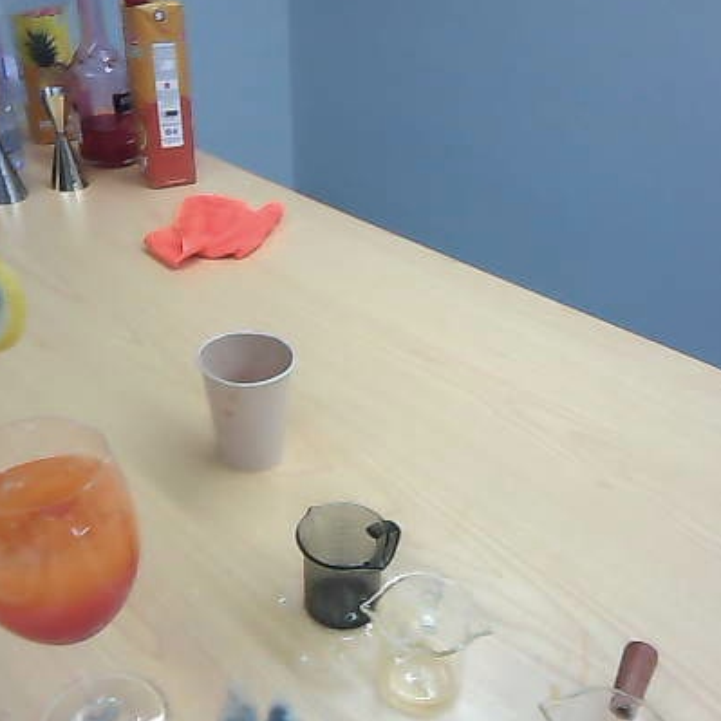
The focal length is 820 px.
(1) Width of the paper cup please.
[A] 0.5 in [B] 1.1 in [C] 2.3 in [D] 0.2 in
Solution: C
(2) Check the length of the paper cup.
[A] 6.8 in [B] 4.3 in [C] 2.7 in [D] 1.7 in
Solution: B
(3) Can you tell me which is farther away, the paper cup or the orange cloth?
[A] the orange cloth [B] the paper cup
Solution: A
